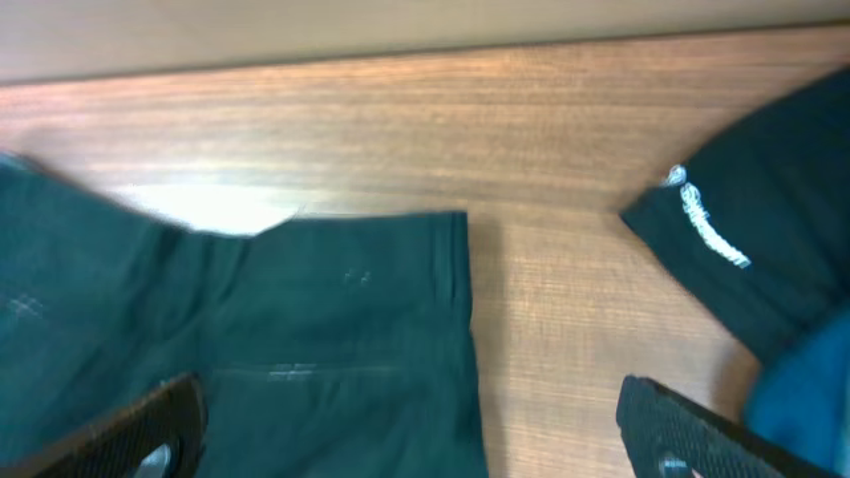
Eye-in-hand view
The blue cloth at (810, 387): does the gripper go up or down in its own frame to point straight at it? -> Down
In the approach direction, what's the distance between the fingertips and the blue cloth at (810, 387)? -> About 81 mm
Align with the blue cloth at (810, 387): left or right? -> Right
